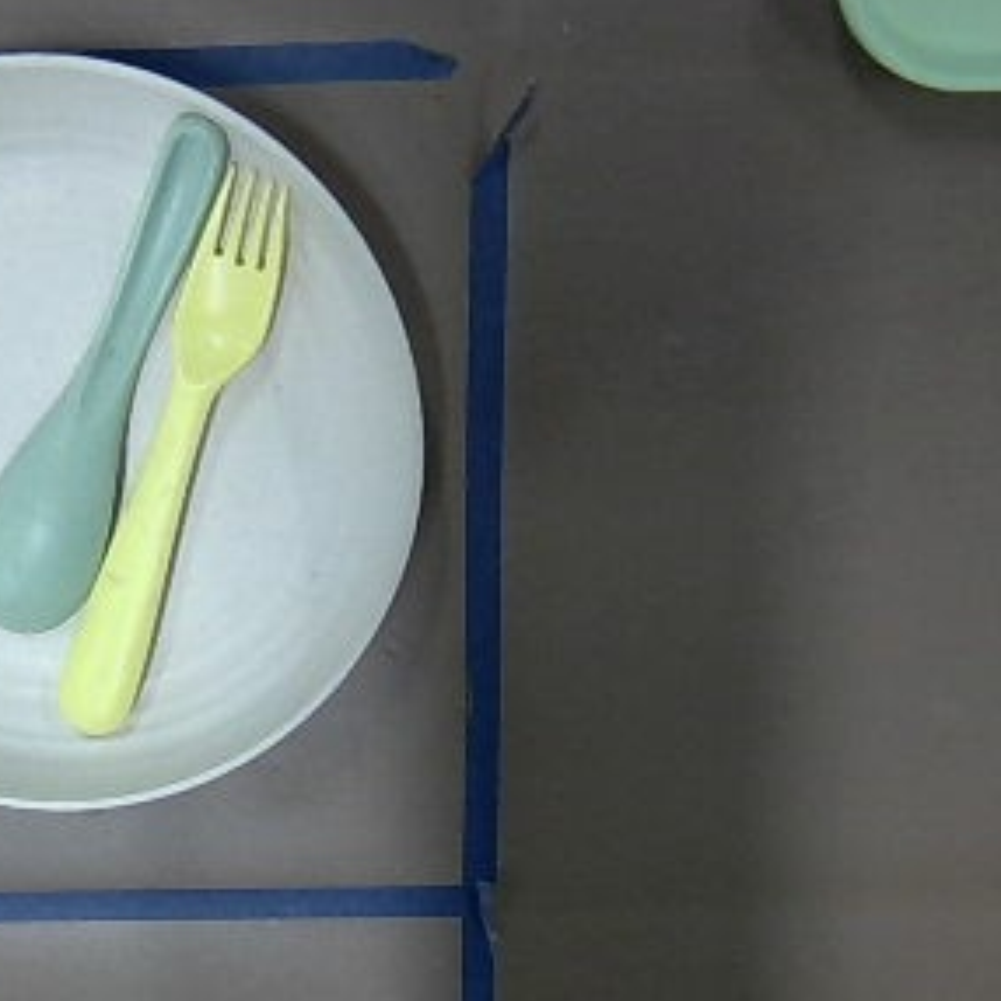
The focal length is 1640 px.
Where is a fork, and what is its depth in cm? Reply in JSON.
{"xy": [232, 285], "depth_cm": 43.4}
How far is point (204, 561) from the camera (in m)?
0.47
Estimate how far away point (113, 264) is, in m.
0.45
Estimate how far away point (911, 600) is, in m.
0.47
